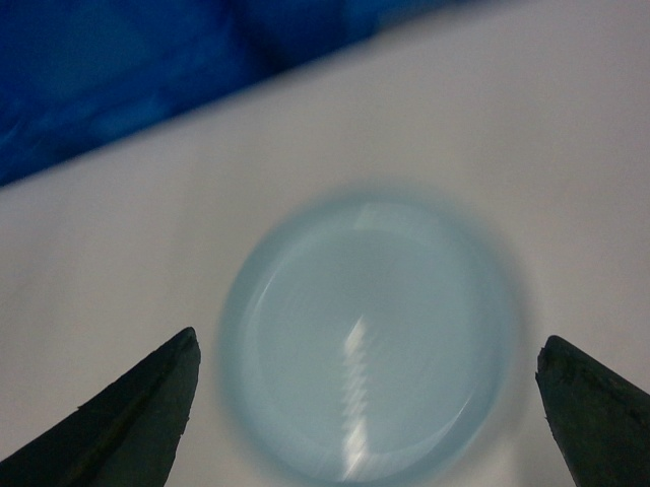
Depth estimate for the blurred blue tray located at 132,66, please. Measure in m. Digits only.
0.417
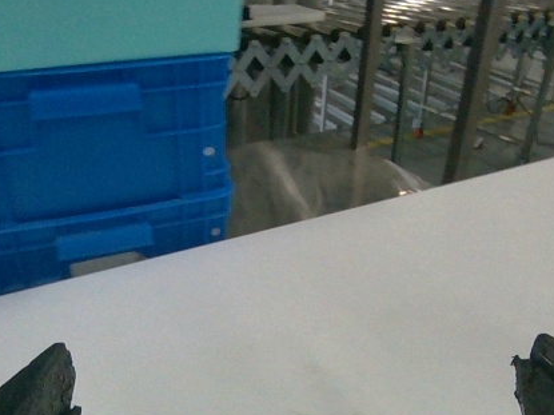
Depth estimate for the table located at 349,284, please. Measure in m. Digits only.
0.577
